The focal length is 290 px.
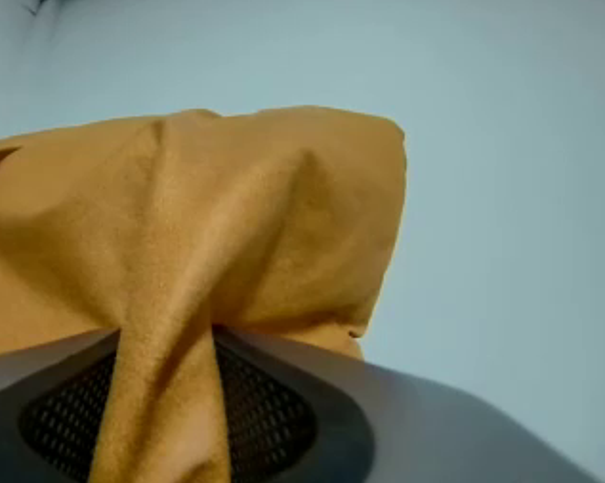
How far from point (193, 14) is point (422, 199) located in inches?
45.74

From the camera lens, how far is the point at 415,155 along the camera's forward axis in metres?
0.94

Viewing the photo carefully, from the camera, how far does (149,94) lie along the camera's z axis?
0.95 metres

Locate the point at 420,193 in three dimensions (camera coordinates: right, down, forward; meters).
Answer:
(0.368, -0.135, 0.937)

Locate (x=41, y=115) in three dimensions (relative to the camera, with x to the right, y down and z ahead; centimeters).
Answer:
(-125.8, -61.9, 93.8)

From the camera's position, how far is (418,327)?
0.93 metres

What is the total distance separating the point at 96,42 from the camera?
96.0 centimetres

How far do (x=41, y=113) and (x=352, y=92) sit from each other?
1462 millimetres

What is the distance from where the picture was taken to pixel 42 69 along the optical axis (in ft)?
3.11

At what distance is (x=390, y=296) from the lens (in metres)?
0.93

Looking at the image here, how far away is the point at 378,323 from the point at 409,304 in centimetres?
10.5

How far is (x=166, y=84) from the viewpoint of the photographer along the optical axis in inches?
37.42

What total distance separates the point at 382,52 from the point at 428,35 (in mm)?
200

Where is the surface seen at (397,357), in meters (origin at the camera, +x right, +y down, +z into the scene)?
(0.300, 0.348, 0.929)

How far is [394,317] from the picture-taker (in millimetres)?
931

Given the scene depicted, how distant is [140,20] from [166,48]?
289 millimetres

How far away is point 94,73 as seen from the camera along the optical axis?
3.118 ft

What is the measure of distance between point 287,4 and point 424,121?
27.19 inches
